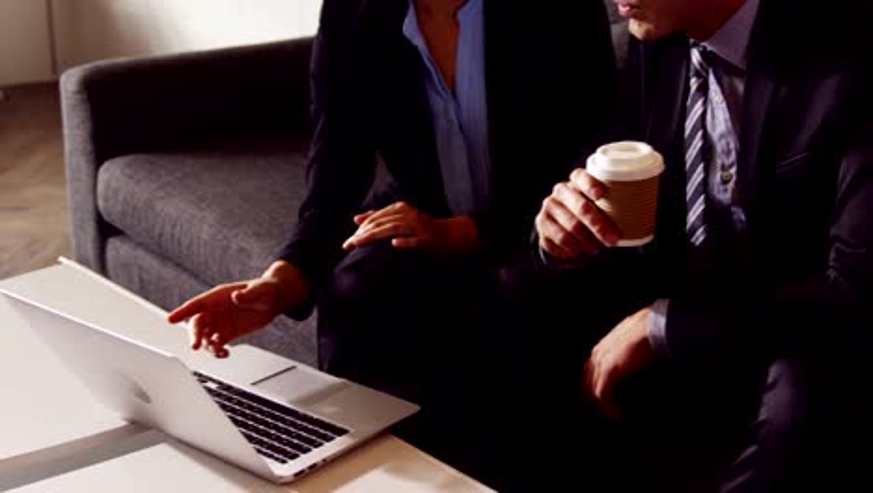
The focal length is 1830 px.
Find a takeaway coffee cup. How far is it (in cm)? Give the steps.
Position in the image: (629, 187)
Opposite edges: (620, 142), (638, 245)
Size in the image = √((638 − 620)² + (245 − 142)²) = 105 px
Physical size ≈ 11.0 cm
Depth = focal length × physical size / size in the image = 1830 × 11.0 / 105 = 191.7 cm
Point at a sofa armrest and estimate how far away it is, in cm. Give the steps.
Position in the image: (172, 112)
Opposite edges: (66, 159), (310, 51)
Size in the image = √((310 − 66)² + (159 − 51)²) = 267 px
Physical size ≈ 50.3 cm
Depth = focal length × physical size / size in the image = 1830 × 50.3 / 267 = 344.8 cm
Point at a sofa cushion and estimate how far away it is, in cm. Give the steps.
Position in the image: (207, 204)
Opposite edges: (97, 206), (301, 200)
Size in the image = √((301 − 97)² + (206 − 200)²) = 204 px
Physical size ≈ 34.8 cm
Depth = focal length × physical size / size in the image = 1830 × 34.8 / 204 = 312.2 cm
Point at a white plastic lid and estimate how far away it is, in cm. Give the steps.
Position in the image: (625, 161)
Opposite edges: (586, 163), (663, 161)
Size in the image = √((663 − 586)² + (163 − 161)²) = 77 px
Physical size ≈ 8.0 cm
Depth = focal length × physical size / size in the image = 1830 × 8.0 / 77 = 190.1 cm
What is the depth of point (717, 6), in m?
2.174
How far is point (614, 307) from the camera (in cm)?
233.0
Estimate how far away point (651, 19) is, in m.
2.157
